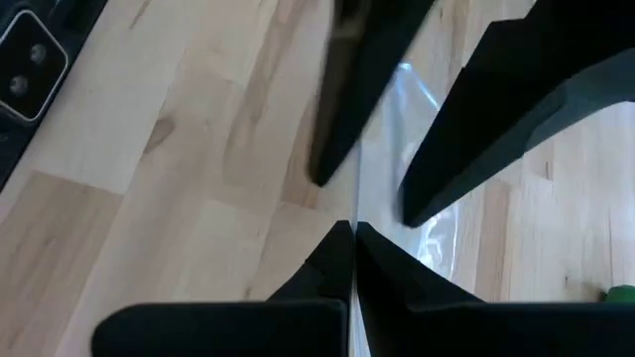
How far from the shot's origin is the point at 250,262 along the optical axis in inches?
7.99

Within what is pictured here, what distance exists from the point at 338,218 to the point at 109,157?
148 millimetres

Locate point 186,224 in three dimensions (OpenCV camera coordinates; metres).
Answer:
(-0.083, 0.028, 0.194)

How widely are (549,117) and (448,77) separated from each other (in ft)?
0.776

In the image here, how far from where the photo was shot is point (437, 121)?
0.099 meters

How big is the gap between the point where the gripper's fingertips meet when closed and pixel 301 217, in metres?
0.114

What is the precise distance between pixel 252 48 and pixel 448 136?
18.4 cm

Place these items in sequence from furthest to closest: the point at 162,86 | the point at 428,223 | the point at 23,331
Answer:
the point at 428,223, the point at 162,86, the point at 23,331

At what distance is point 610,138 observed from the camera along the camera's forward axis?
1.211 ft

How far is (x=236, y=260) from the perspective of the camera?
0.200m

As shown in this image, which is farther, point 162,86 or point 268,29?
point 268,29

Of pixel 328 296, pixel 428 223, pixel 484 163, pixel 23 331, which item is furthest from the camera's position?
pixel 428 223

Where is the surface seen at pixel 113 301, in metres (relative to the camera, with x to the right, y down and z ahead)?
(-0.115, 0.067, 0.173)

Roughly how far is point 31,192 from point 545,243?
1.282 feet

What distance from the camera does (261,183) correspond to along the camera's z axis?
215mm

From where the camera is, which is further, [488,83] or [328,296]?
[488,83]

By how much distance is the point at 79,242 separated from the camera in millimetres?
173

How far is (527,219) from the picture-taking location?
29.7 centimetres

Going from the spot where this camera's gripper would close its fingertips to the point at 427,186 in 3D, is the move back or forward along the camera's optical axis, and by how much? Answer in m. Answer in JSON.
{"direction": "back", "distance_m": 0.020}

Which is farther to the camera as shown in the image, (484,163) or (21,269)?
(21,269)

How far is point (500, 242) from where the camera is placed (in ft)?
0.919

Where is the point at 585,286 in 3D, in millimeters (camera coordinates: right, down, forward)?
(255, 104, 309)

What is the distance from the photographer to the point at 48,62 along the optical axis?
16.2 cm

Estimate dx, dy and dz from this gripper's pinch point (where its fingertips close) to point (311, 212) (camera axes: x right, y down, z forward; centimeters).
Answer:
(-1.9, 0.5, 11.4)

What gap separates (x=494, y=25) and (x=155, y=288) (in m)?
0.203

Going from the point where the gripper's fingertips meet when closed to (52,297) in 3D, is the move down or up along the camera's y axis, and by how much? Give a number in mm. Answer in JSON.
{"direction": "down", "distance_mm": 43}

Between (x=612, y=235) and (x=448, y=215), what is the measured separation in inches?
8.61
